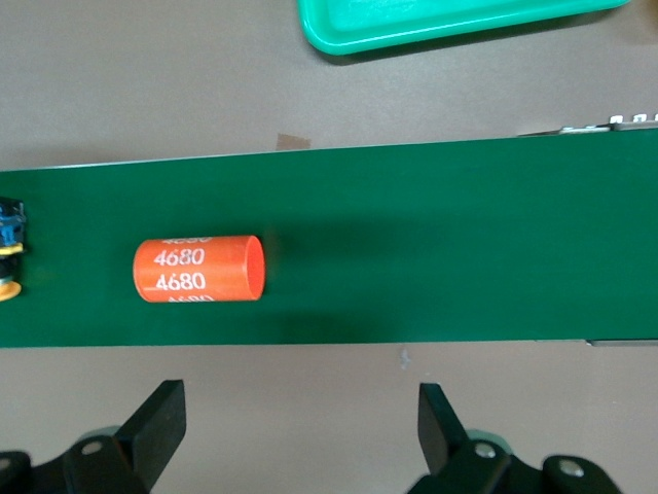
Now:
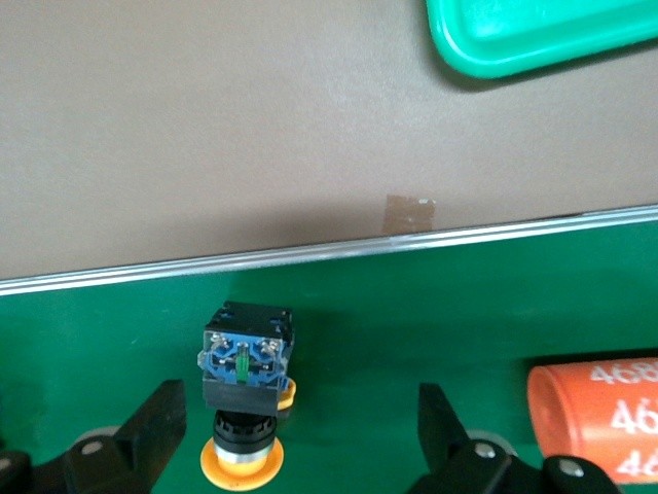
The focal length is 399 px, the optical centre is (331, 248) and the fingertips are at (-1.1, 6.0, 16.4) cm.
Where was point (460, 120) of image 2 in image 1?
[327, 83]
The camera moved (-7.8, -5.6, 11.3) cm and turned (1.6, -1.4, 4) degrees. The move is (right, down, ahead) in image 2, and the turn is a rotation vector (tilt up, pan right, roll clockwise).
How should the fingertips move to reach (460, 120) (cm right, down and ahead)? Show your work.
In image 1: (327, 83)
Lens distortion: small
Corrected for the turn = (327, 83) rotated by (-1.6, 1.4, -4) degrees = (326, 96)
Parallax in x = 326 − 460 = -134 px
Pixels from centre = 326 − 331 = -5 px
Depth = (focal length × move right − pixels from centre × move ahead) / parallax = (399 × (-7.8) − (-5) × 11.3) / (-134) = (-3112.2 − (-56.5)) / (-134) = -3055.7 / (-134) = 22.8 cm
Right of the camera = (x − centre x) × depth / focal length = (460 − 331) × 22.8 / 399 = 7.4 cm
Down from the camera = (y − centre y) × depth / focal length = (120 − 248) × 22.8 / 399 = -7.3 cm
Offset = (right, down, depth) − fingertips = (7.4, -7.3, 22.8) − (-1.1, 6.0, 16.4) = (8.5, -13.3, 6.4) cm
Between the fingers? no
